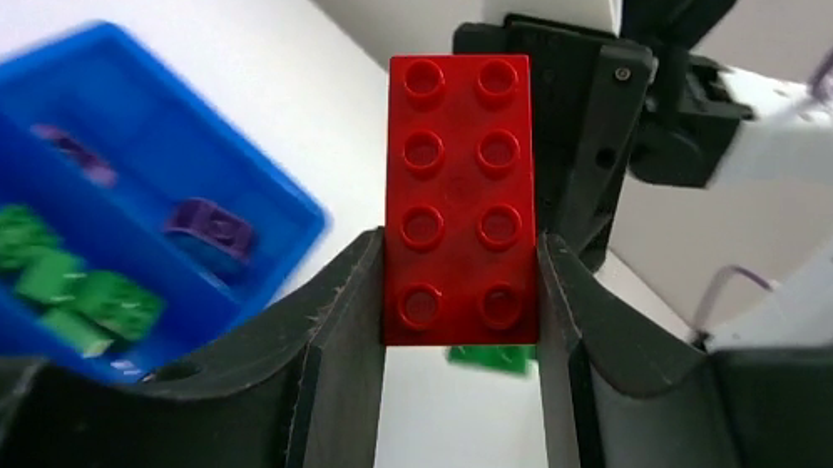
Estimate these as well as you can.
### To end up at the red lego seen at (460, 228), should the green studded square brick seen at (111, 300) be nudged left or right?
right

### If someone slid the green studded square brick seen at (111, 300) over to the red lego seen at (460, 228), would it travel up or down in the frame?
up

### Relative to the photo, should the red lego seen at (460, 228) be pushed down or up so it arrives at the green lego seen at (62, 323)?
down

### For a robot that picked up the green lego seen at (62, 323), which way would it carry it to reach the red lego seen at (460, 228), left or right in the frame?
right

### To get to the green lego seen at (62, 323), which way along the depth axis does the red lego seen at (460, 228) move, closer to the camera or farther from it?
farther

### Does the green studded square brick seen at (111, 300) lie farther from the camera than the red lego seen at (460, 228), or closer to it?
farther

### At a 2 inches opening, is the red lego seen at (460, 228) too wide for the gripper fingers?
no

